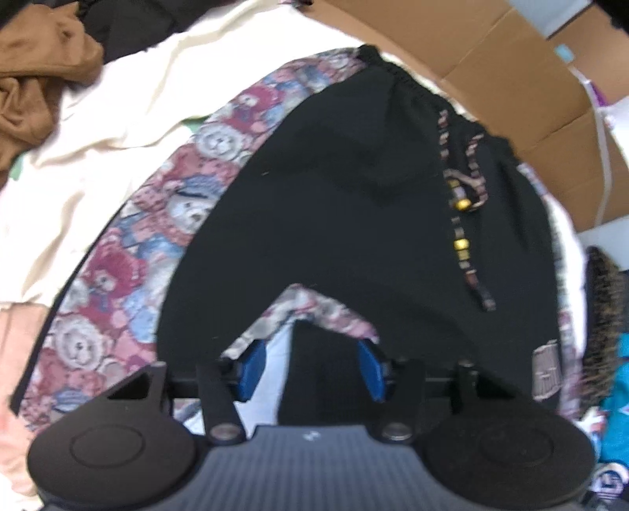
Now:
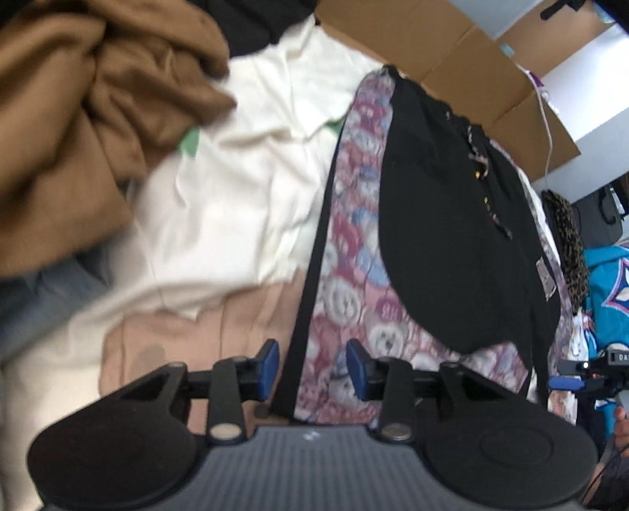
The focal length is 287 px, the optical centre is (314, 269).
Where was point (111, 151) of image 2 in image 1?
out of view
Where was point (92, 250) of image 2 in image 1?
out of view
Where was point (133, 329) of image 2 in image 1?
out of view
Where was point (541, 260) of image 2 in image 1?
[551, 343]
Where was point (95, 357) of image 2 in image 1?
out of view
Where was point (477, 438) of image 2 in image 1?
on the gripper
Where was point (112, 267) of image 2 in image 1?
out of view
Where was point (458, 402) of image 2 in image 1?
on the gripper
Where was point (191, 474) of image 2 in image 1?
on the gripper
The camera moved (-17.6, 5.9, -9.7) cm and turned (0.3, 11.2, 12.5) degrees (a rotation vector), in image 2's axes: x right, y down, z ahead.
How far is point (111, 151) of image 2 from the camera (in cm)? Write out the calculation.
Match in image 1: out of view, so can't triangulate
Depth by eye: about 10.6 cm
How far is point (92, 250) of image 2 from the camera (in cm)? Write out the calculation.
Match in image 1: out of view, so can't triangulate
Depth by eye: about 11.9 cm
